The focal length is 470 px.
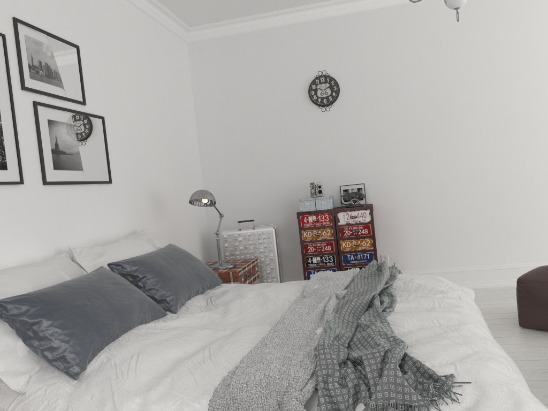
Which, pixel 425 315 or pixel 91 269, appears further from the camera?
pixel 91 269

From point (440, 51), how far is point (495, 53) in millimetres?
510

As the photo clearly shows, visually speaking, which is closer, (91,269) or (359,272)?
(91,269)

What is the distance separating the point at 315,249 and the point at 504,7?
9.70ft

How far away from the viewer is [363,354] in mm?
1600

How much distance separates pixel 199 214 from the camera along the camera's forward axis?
512cm

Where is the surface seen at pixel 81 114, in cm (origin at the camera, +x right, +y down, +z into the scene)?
(-129, -61, 316)

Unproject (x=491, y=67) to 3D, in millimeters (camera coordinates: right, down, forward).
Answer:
(2104, -1341, 4601)

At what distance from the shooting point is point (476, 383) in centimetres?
151

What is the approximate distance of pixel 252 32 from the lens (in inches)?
200

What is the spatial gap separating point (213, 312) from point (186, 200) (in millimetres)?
2259

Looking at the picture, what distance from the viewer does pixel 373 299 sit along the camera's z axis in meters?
2.39

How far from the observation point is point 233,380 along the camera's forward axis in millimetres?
1640

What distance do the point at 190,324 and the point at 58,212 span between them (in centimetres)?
111

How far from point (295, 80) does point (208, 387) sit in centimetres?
387

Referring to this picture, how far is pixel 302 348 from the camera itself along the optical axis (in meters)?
1.84

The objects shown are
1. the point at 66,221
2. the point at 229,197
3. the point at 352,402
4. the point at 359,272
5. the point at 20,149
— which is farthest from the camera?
the point at 229,197

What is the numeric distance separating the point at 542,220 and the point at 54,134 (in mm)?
4314

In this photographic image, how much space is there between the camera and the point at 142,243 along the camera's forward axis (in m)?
3.26

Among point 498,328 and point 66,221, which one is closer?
point 66,221

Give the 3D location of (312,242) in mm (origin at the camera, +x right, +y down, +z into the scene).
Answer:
(391, 374, 4778)

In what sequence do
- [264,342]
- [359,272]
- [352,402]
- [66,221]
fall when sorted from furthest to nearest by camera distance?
[359,272] > [66,221] > [264,342] > [352,402]

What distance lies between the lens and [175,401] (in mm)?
1667
